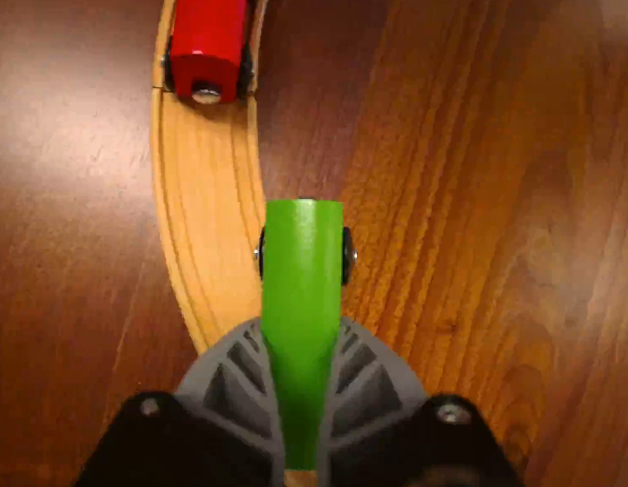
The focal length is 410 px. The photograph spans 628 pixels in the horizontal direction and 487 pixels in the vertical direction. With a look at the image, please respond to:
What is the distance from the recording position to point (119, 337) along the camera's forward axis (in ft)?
0.480

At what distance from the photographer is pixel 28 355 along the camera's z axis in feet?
0.451

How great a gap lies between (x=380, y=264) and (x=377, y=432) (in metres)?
0.101

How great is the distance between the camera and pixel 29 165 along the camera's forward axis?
0.141 meters

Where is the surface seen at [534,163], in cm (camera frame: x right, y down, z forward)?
(11.1, -3.9, 19.7)

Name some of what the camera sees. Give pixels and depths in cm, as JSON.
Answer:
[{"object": "green carriage", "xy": [301, 310], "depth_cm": 11.6}, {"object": "track", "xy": [202, 159], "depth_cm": 14.6}]

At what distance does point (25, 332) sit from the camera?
5.43 inches

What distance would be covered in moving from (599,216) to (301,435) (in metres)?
0.191

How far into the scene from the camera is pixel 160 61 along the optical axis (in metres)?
0.144

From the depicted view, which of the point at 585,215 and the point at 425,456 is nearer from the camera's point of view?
the point at 425,456

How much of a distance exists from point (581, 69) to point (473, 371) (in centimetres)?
17.6

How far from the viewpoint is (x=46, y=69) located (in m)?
0.144

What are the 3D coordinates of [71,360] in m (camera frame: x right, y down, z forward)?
(-0.089, 0.044, 0.141)

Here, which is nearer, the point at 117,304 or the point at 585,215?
the point at 117,304

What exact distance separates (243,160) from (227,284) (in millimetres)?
47

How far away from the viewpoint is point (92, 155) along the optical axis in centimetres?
14.7

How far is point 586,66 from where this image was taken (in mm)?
212

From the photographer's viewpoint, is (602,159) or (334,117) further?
(602,159)
